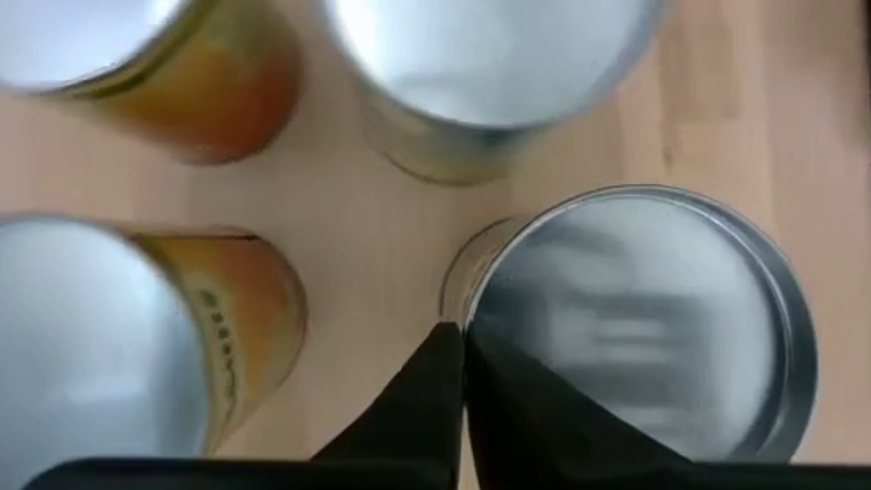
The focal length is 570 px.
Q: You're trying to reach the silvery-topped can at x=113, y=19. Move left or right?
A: left
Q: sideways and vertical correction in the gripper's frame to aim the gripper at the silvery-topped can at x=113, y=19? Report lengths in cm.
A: left by 6.6 cm and up by 5.9 cm
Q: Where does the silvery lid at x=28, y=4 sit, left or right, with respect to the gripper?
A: left
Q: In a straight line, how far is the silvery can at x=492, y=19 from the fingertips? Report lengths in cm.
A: approximately 6.3 cm
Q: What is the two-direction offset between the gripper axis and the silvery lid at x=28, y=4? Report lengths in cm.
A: left by 8.3 cm and up by 6.2 cm
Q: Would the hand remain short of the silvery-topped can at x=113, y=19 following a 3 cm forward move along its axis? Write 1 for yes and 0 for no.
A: 0
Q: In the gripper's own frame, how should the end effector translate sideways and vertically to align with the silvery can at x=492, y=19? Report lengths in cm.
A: right by 0.7 cm and up by 5.9 cm
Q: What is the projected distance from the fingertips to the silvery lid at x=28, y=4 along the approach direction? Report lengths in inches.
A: approximately 0.8 in
